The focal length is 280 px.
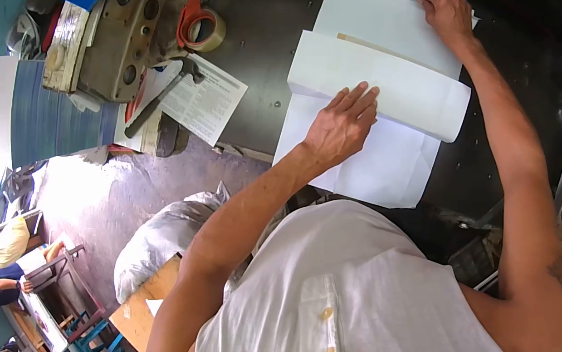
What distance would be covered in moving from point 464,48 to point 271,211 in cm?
41.8

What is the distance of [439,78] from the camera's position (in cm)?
41.5

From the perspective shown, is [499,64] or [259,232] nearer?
[259,232]

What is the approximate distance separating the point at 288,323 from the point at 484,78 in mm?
440

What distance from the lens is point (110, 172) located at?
179.9 centimetres

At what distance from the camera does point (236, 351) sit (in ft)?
0.644

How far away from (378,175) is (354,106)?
197mm

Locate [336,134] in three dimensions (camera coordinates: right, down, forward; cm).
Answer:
(8.2, -6.2, 41.1)

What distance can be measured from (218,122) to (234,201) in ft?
0.847

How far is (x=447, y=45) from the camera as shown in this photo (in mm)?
383

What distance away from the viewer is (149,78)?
0.612 metres

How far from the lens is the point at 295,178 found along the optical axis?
1.368ft

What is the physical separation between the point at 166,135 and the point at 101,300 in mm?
2241

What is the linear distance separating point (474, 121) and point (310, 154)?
1.200 feet

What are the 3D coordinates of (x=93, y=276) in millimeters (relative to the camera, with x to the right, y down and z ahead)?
(-1808, 898, 2063)

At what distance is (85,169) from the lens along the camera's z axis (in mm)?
1861

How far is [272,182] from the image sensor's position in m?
0.409

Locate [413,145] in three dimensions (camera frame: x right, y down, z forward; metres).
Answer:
(0.265, -0.065, 0.513)

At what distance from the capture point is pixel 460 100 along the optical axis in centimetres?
40.3
